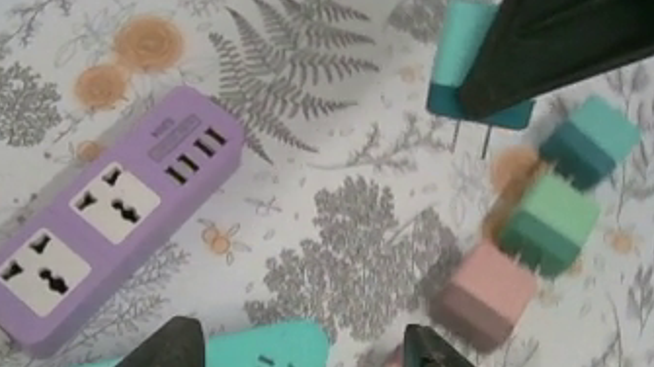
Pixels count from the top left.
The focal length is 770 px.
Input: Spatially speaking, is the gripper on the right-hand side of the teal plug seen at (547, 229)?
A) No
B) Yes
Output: A
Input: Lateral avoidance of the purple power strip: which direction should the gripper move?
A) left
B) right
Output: B
